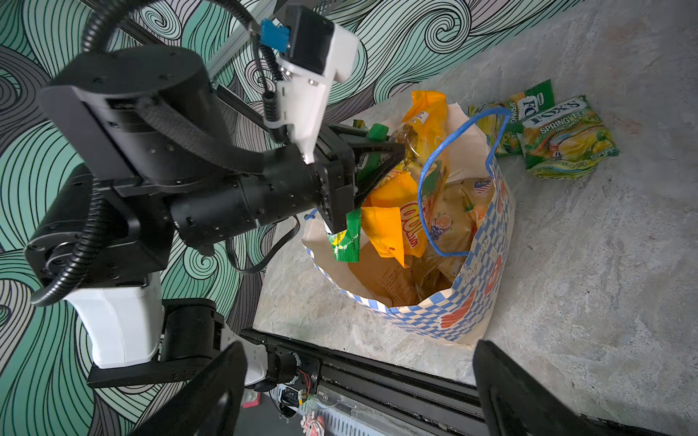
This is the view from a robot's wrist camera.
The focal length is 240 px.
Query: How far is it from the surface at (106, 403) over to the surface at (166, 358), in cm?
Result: 53.2
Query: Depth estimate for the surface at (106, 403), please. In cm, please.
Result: 59.7
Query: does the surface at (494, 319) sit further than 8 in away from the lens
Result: Yes
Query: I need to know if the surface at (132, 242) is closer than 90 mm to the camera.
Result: No
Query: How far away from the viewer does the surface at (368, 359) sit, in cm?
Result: 54.6
